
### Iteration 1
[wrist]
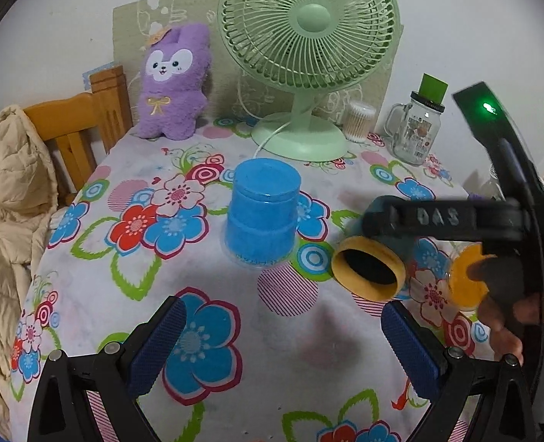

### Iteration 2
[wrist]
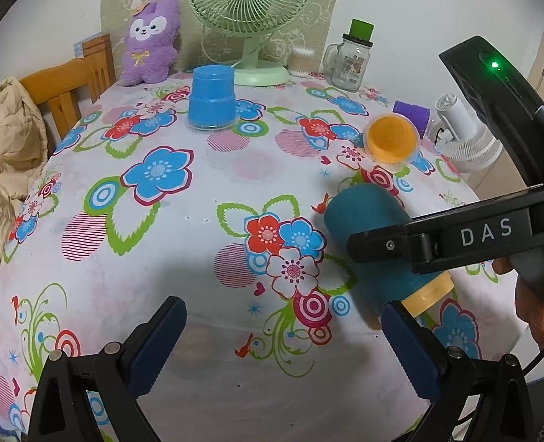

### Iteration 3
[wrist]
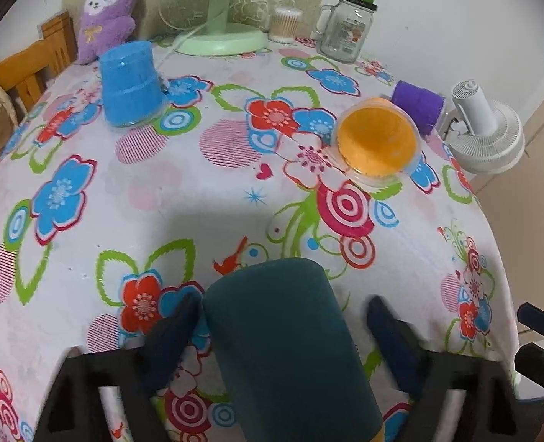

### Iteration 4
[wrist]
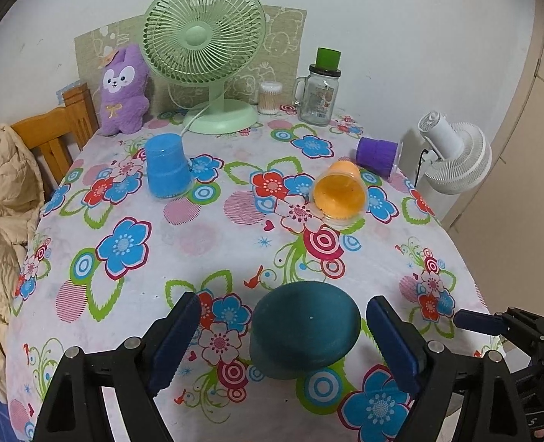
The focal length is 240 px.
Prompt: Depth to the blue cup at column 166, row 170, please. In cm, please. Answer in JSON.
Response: {"value_cm": 28.9}

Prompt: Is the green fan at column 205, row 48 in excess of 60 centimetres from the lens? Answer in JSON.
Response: {"value": false}

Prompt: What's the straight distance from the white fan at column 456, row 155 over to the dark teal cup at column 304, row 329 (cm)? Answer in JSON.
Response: {"value_cm": 78.0}

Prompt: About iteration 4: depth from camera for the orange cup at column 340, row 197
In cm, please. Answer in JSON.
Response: {"value_cm": 31.4}

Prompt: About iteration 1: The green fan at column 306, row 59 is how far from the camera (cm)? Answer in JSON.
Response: {"value_cm": 22.5}

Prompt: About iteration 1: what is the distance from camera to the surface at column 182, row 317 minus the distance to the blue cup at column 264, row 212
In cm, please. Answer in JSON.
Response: {"value_cm": -7.1}

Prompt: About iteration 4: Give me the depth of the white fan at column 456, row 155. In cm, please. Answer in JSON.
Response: {"value_cm": 56.6}

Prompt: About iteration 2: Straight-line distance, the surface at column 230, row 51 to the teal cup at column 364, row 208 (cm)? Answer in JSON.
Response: {"value_cm": 56.8}

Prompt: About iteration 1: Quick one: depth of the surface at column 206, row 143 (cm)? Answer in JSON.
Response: {"value_cm": 37.4}

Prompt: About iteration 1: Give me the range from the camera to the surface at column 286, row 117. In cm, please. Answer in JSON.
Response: {"value_cm": 41.4}

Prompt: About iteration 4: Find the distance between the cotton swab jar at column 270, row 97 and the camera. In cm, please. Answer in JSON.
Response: {"value_cm": 51.2}

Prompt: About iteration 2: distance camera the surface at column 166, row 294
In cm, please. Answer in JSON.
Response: {"value_cm": 15.5}

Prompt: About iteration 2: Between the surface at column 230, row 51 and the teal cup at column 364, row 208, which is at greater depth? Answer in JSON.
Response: {"value": "surface at column 230, row 51"}

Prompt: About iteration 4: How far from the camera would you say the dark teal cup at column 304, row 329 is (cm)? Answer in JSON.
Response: {"value_cm": 11.0}

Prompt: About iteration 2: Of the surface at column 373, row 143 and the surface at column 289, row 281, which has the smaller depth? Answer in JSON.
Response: {"value": "surface at column 289, row 281"}

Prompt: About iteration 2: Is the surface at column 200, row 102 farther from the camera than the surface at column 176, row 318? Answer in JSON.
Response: {"value": true}

